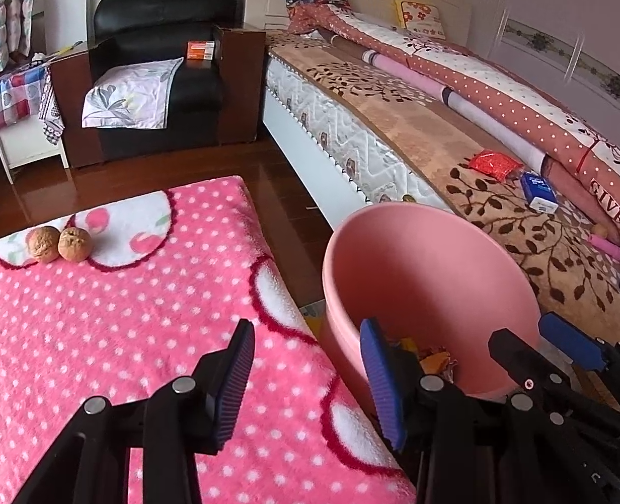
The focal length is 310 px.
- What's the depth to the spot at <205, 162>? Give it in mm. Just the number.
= 1222
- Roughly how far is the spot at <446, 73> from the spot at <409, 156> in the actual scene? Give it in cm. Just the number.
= 35.4
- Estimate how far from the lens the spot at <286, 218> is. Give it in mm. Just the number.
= 1081
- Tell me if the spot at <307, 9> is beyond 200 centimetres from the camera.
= Nope
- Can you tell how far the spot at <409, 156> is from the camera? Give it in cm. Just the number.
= 52.4
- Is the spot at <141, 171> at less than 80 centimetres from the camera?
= Nope
